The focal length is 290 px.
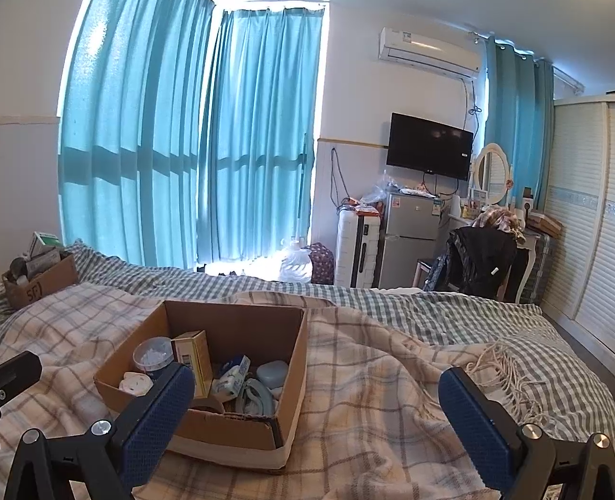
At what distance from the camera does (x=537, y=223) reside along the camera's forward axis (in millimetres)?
1969

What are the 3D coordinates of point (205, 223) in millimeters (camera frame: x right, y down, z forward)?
(-875, -243, 2417)

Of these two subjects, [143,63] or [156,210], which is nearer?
[143,63]

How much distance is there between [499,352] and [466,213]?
1.984 m

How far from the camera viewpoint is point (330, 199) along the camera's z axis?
2.367 metres

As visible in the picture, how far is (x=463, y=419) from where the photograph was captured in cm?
7.7

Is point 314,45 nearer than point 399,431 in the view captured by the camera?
No

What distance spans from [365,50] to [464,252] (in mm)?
1829

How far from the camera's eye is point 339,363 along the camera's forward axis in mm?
420

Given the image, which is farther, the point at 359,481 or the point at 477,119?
the point at 477,119

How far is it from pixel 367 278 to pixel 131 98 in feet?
6.265

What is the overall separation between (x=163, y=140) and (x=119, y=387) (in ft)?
5.626

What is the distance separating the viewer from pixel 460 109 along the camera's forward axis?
6.777 ft

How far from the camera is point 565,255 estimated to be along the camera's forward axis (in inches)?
71.78

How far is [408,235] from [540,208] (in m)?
1.559

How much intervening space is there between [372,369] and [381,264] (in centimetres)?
175.9

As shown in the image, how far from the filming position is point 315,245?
2.313 meters

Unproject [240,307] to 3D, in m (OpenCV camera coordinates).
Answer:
(-0.092, 0.076, 0.387)

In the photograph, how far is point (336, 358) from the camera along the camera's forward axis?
429 millimetres

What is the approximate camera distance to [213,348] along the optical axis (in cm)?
41.2

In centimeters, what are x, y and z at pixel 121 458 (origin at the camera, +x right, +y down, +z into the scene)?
(-4.9, 5.2, 5.0)

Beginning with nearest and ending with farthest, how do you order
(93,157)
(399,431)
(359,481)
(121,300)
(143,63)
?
(359,481)
(399,431)
(121,300)
(93,157)
(143,63)

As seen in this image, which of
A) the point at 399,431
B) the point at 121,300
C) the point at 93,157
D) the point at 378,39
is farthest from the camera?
the point at 378,39
